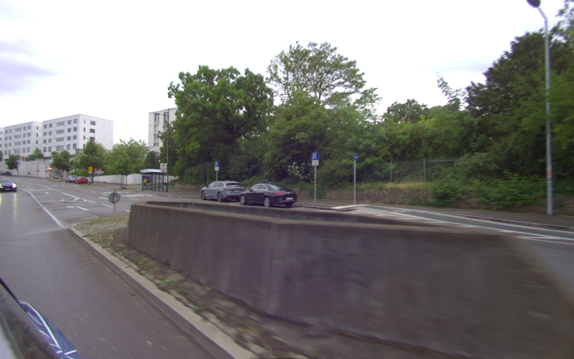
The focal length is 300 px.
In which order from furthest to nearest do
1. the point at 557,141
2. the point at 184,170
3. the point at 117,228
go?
the point at 184,170
the point at 557,141
the point at 117,228

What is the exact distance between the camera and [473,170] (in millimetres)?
15799

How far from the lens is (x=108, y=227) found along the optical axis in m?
9.47

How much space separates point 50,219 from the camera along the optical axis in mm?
13585

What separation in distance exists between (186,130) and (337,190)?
23793 mm

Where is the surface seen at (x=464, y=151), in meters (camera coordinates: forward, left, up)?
(17.81, -10.87, 1.58)

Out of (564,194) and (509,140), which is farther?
(509,140)

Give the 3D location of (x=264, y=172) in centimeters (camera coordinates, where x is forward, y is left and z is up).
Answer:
(3292, 204, 61)

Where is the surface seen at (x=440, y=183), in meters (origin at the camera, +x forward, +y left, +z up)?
(17.41, -9.22, -0.30)

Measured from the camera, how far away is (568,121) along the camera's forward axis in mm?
11836

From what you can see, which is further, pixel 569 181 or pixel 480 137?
pixel 480 137

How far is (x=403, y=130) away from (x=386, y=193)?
16.1 feet

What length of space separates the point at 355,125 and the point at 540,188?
37.8 feet

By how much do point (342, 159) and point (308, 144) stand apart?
348cm

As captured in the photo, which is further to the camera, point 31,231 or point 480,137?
point 480,137

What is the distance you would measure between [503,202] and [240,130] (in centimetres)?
3104

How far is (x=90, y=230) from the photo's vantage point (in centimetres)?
913

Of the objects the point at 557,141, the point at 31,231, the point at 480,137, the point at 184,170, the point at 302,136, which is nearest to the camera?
the point at 31,231

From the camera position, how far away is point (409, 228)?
9.93 m

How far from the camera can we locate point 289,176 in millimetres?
26831

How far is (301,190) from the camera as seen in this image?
82.0 ft

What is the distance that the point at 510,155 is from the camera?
1517 cm

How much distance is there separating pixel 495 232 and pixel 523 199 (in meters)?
5.77
